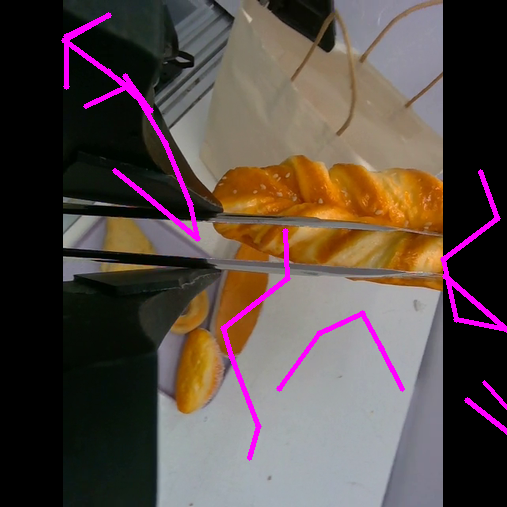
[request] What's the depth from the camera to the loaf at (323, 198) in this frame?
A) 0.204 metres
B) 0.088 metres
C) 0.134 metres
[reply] A
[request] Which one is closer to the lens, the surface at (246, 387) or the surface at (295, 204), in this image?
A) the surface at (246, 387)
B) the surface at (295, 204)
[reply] B
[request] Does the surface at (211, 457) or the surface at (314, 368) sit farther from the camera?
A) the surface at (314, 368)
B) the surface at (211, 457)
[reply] A
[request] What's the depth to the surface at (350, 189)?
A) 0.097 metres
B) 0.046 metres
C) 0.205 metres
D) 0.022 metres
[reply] C
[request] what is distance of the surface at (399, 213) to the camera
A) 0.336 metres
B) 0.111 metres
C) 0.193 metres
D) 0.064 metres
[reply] C
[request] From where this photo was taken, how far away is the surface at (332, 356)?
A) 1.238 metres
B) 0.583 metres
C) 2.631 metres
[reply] B
